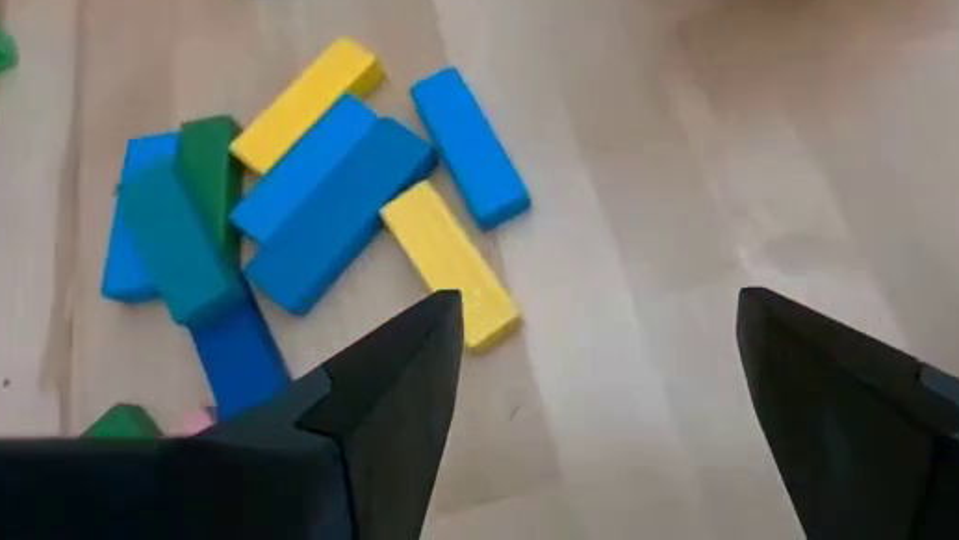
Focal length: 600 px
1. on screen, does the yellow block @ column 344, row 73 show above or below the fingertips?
above
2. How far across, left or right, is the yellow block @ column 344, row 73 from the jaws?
left 0.104 metres
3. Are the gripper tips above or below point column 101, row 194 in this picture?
below
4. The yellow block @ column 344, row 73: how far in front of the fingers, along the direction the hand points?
~0.188 metres
